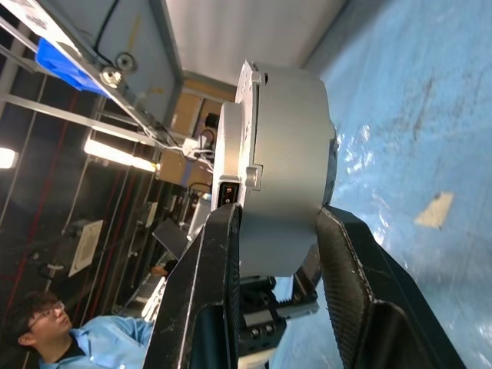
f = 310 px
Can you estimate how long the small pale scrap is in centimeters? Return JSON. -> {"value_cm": 2.6}
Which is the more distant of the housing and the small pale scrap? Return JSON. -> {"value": "small pale scrap"}
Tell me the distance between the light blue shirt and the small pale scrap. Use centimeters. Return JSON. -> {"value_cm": 122.7}
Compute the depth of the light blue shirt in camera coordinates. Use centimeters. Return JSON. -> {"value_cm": 111.3}
